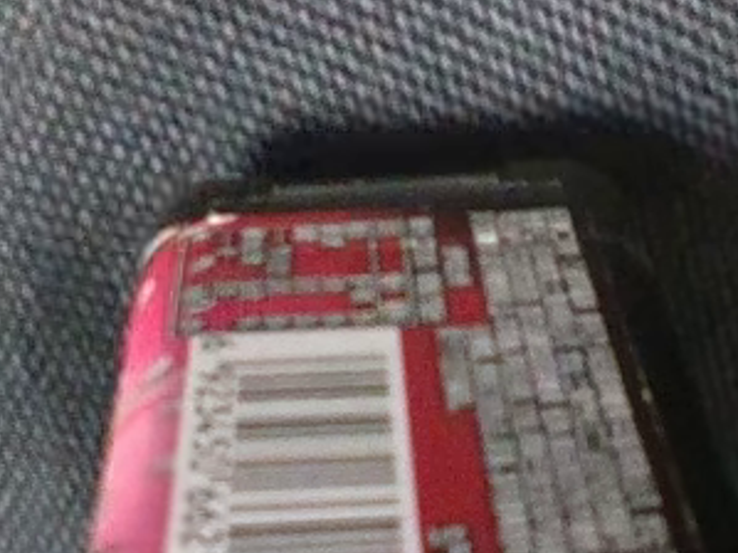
1. Could you check which is nearer to the camera, pixel <428, 282> or pixel <178, 95>?
pixel <428, 282>
2. How far is pixel <178, 95> from pixel <568, 314> (cm)?
~4.7 cm
3. Is distance camera to pixel <102, 8> smaller than 20 cm? Reply YES or NO.
YES
4. What distance is there between pixel <102, 8> and pixel <428, 282> (cm)?
~4.2 cm
5. What's the camera's distance to pixel <354, 50> (cm)?
~13.9 cm
6. How far is it from pixel <129, 70> over to pixel <608, 245> (cm)?
~4.8 cm
